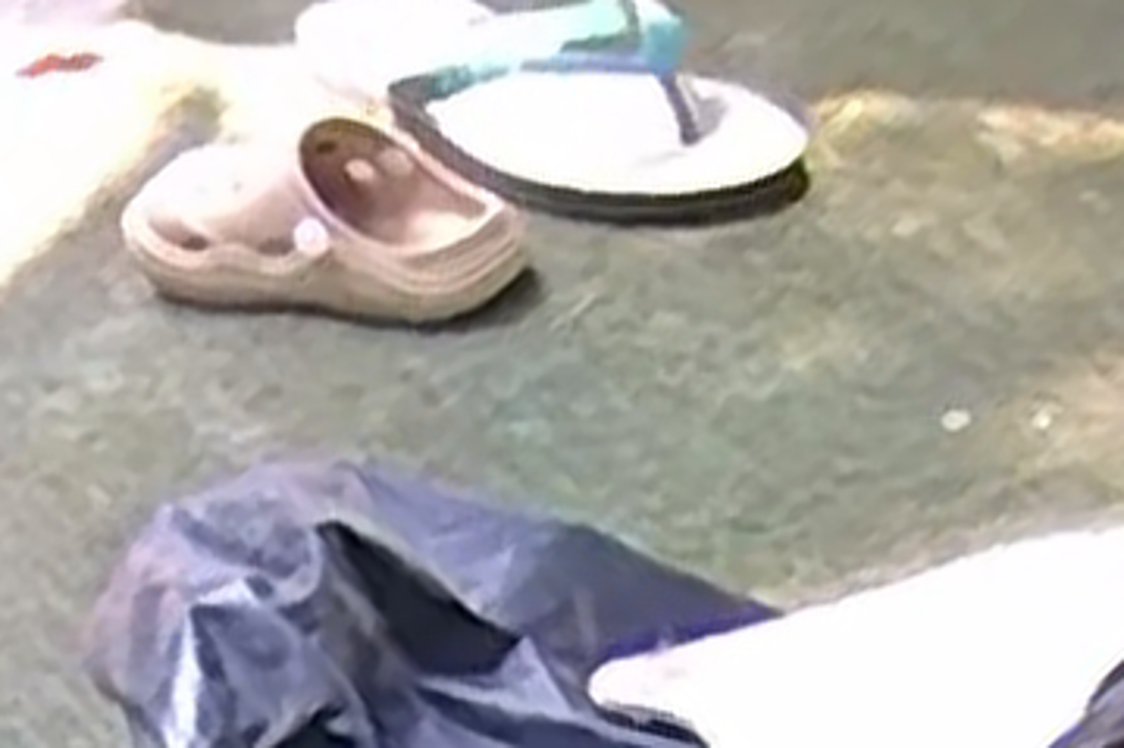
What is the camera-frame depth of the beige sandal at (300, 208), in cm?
92.7
